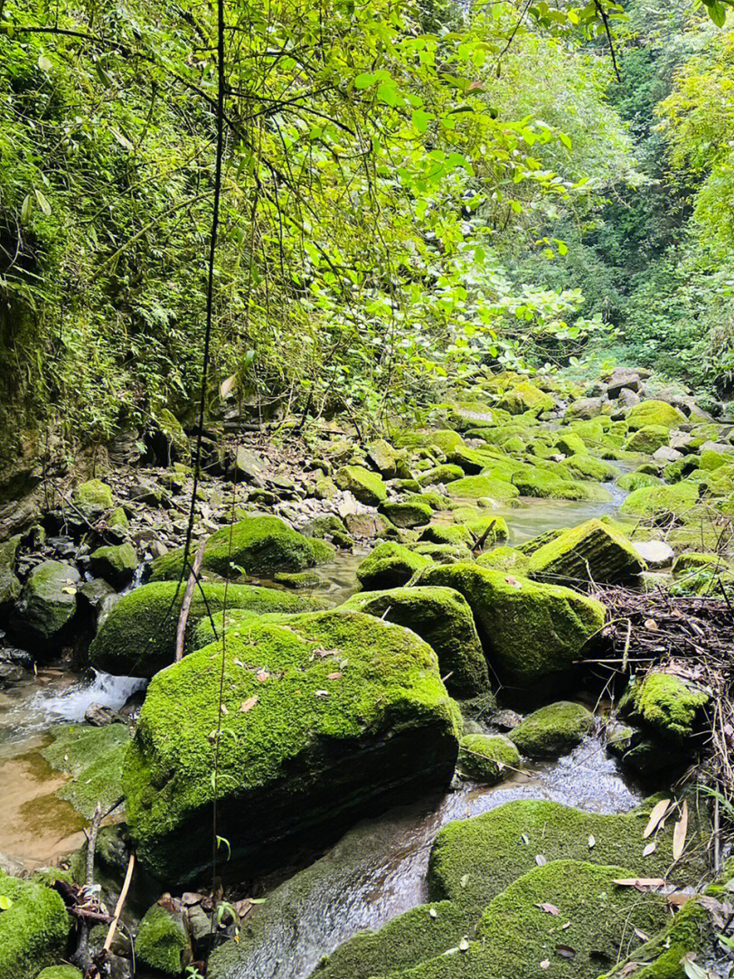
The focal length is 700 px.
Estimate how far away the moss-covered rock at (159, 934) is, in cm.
312.5
